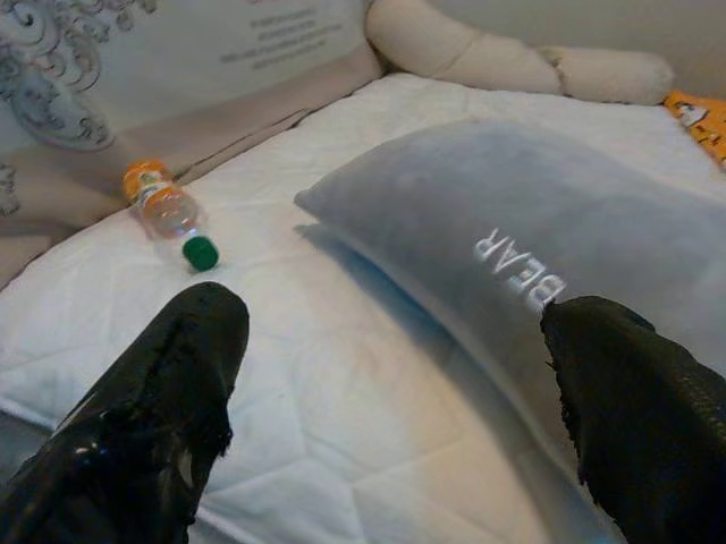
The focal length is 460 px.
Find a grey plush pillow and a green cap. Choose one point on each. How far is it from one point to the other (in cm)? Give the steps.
Grey plush pillow: at (490, 218), depth ≈ 30.9 cm
Green cap: at (200, 252), depth ≈ 42.8 cm
Offset in the image plane ≈ 23.6 cm
Depth offset = 42.8 - 30.9 = 11.9 cm
Total distance = sqrt(offset in the image plane^2 + depth offset^2) = sqrt(23.6^2 + 11.9^2) = 26.4 cm
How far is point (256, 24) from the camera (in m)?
0.74
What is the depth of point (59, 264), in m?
0.44
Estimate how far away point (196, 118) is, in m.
0.65
